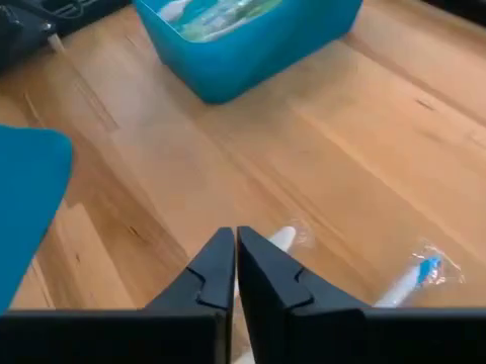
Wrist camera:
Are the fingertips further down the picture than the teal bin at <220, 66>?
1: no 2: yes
2
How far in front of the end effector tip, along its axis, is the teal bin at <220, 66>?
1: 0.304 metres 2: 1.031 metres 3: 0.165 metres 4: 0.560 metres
3
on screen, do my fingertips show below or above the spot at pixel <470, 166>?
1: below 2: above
1
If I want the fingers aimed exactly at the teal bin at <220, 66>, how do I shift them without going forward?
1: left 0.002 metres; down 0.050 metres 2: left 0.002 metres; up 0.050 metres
2
